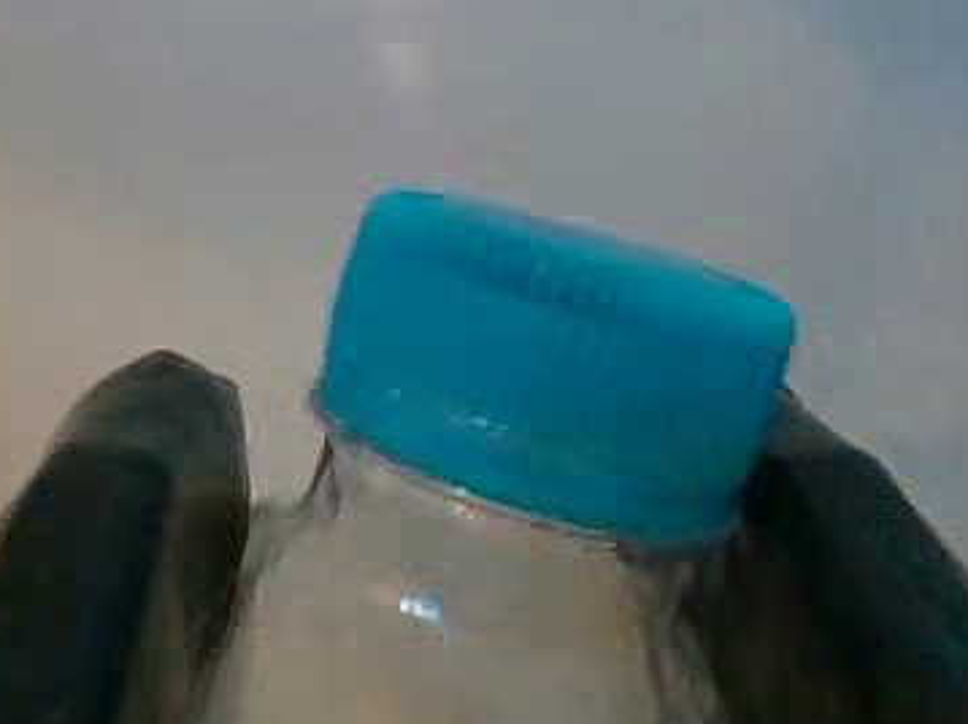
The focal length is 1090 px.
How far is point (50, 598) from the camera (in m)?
0.063
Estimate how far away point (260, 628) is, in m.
0.080
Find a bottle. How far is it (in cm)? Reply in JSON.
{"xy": [485, 703], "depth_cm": 7.5}
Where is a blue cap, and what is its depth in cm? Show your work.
Pixel: (558, 371)
Edge pixels: (336, 308), (763, 430)
Apparent size = sqrt((763 - 336)^2 + (430 - 308)^2) = 444 px
Physical size: about 3.1 cm
Depth = focal length * physical size / apparent size = 1090 * 3.1 / 444 = 7.6 cm
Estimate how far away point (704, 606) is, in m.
0.079
